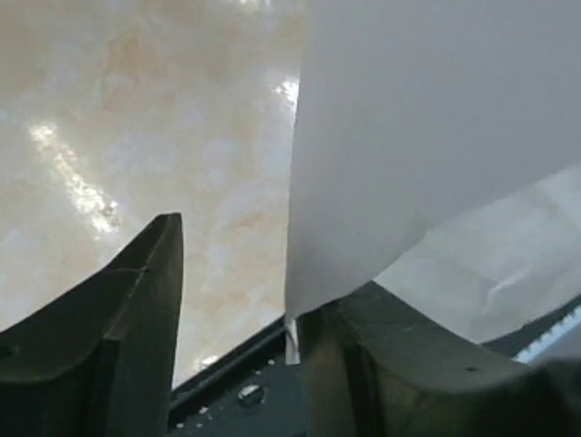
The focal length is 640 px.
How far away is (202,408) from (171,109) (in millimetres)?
178

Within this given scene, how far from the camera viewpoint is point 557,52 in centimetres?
11.3

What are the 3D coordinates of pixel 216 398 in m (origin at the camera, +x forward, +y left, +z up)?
(0.381, 0.044, -0.105)

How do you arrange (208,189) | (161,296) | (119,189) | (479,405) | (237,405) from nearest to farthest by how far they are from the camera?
(479,405) → (161,296) → (119,189) → (208,189) → (237,405)

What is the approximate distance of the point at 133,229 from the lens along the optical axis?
1.067ft

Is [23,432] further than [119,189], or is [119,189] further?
[119,189]

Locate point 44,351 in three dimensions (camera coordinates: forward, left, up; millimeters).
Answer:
(73, 29, -15)

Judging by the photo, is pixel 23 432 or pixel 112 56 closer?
pixel 23 432

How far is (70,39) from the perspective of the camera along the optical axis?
28.0 centimetres

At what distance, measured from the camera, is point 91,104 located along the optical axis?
29.4 cm

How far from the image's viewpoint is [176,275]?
0.448ft

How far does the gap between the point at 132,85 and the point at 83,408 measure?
25.9 centimetres

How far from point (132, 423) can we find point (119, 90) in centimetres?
23.8

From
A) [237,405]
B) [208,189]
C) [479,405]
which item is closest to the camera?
[479,405]

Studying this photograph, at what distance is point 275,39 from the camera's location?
0.322 metres

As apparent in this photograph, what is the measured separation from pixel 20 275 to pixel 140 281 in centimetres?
23.5

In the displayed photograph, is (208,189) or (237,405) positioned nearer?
(208,189)

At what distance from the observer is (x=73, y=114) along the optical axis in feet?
0.958

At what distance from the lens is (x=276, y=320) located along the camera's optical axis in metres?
0.382

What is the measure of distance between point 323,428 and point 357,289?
0.021 metres

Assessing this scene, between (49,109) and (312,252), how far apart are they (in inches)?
8.28

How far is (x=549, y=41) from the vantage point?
0.376ft

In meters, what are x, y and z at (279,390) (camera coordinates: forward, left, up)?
(0.396, 0.007, -0.103)
